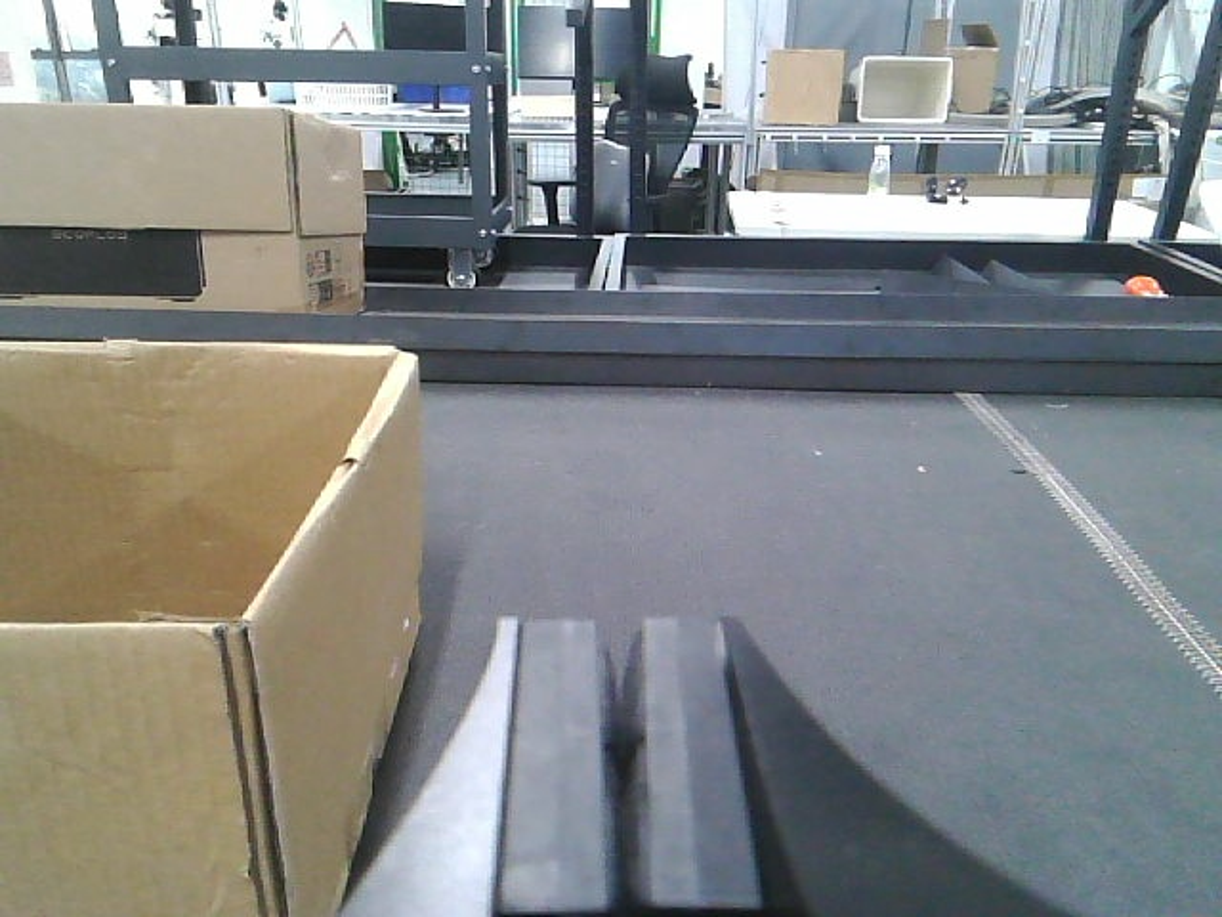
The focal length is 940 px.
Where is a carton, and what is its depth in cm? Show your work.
Position in the image: (134, 205)
Edge pixels: (179, 307), (183, 108)
Apparent size = sqrt((183 - 179)^2 + (307 - 108)^2) = 199 px
Actual size ≈ 21.3 cm
Distance = focal length * actual size / apparent size = 940 * 21.3 / 199 = 100.6 cm
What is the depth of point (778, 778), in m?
0.080
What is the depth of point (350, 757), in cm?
43.1
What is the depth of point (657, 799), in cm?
7.9
